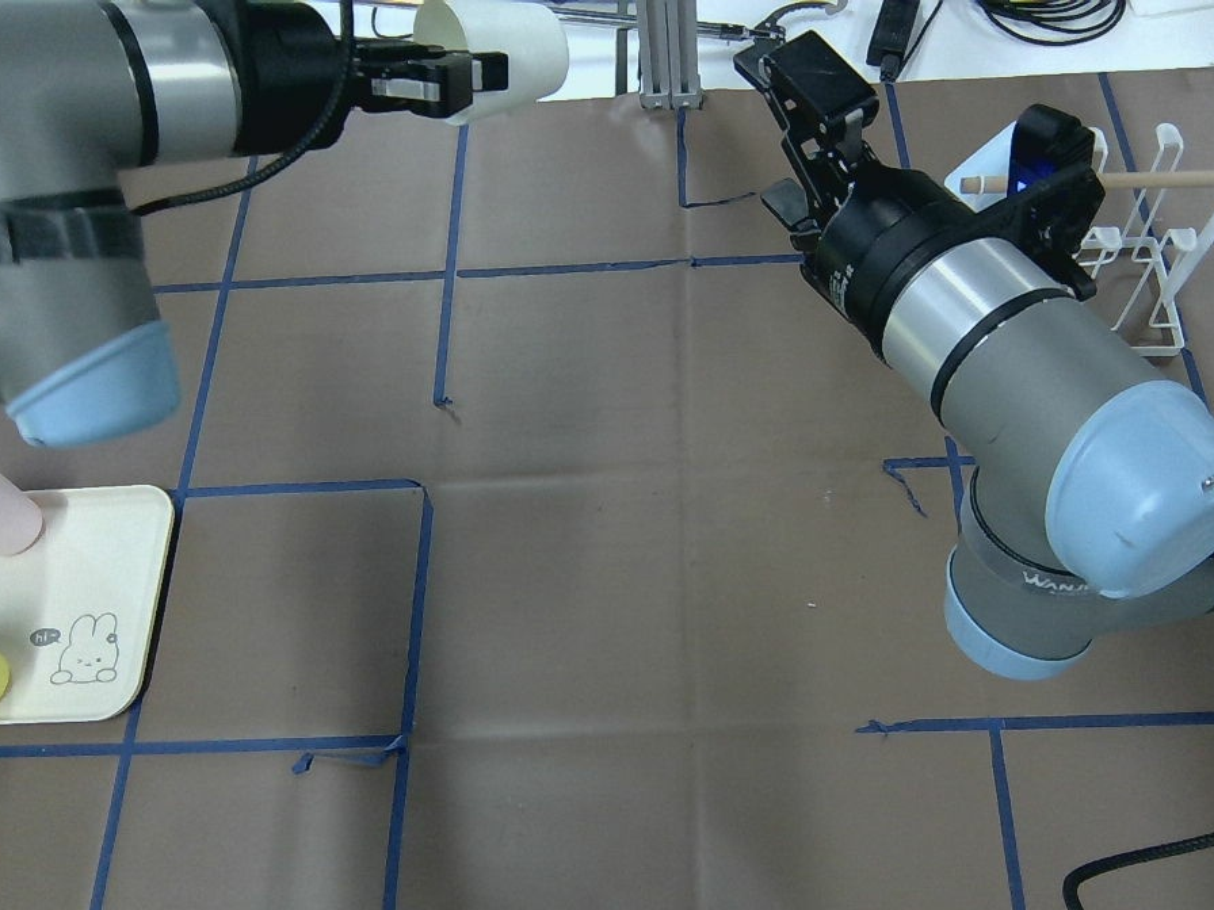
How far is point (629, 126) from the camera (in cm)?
106.2
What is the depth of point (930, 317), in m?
0.40
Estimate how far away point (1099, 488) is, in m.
0.34
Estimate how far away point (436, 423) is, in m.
0.92
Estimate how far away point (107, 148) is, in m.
1.10
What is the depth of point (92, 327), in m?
0.43
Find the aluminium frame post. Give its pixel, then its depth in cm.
(668, 30), 97.4 cm
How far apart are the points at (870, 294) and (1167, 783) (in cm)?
54.7
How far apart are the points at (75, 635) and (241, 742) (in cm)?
19.5
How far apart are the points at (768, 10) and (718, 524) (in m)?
0.77
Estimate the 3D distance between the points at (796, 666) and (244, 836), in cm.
47.4
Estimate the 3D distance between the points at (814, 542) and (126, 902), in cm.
63.5
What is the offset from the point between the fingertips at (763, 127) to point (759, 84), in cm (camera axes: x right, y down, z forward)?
-0.8, -0.1, -5.5
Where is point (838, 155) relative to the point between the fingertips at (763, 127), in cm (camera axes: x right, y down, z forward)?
2.6, 4.7, -9.0
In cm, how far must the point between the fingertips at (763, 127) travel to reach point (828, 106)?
11.6
